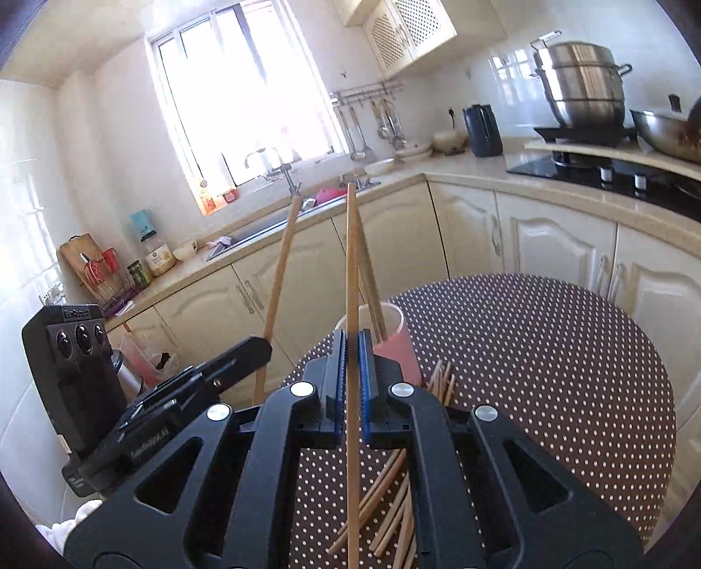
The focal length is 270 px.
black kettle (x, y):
<482, 125>
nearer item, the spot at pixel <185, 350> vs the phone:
phone not visible
